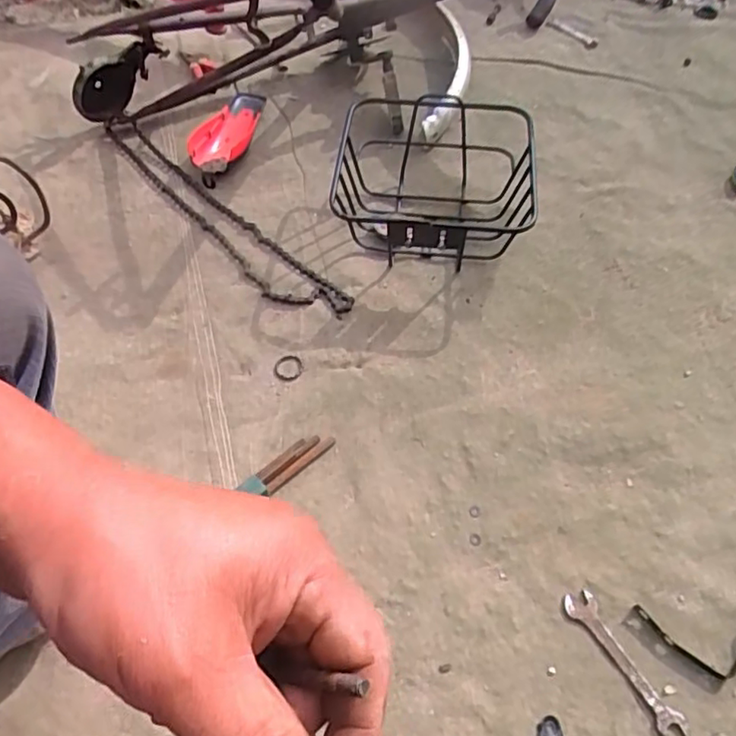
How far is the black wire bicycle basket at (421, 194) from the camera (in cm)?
83.9
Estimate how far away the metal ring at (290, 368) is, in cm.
78.7
